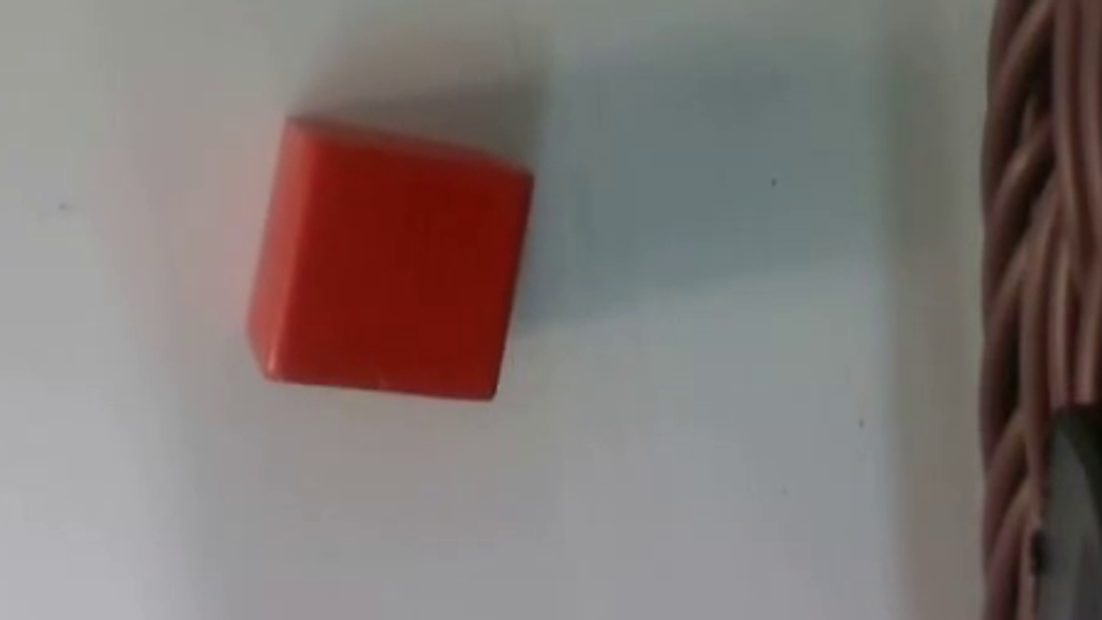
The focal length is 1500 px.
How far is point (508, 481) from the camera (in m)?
0.217
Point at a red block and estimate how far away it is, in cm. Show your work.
Location: (395, 231)
Edge pixels: (265, 245), (513, 289)
Size in the image = sqrt((513 - 265)^2 + (289 - 245)^2) = 252 px
Real size ≈ 3.2 cm
Distance = focal length * real size / size in the image = 1500 * 3.2 / 252 = 19.0 cm
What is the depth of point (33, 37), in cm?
19.2
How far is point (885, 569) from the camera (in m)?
0.239
